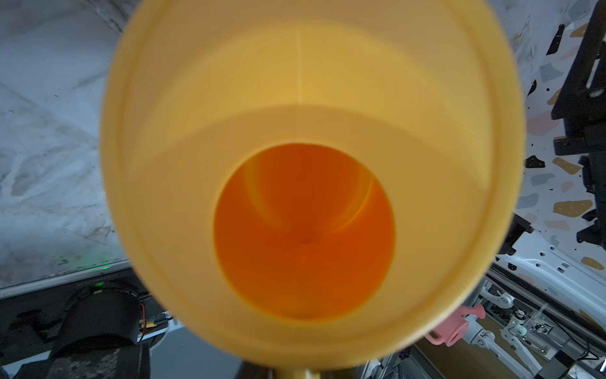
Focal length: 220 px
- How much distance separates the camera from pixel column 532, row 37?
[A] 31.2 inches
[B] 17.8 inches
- [B] 17.8 inches
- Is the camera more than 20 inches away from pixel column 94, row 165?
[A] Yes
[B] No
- [B] No
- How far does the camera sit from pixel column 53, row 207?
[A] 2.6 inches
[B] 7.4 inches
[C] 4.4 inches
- [B] 7.4 inches
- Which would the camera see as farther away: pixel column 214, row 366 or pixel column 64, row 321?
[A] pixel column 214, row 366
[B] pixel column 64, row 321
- [A] pixel column 214, row 366
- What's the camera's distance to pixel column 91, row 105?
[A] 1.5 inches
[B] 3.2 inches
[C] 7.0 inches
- [C] 7.0 inches
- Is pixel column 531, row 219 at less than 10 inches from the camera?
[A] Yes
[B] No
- [B] No
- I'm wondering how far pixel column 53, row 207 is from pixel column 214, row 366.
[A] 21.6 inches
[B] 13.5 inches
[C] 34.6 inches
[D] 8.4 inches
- [B] 13.5 inches
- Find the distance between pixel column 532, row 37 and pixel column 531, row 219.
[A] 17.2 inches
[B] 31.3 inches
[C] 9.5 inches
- [A] 17.2 inches
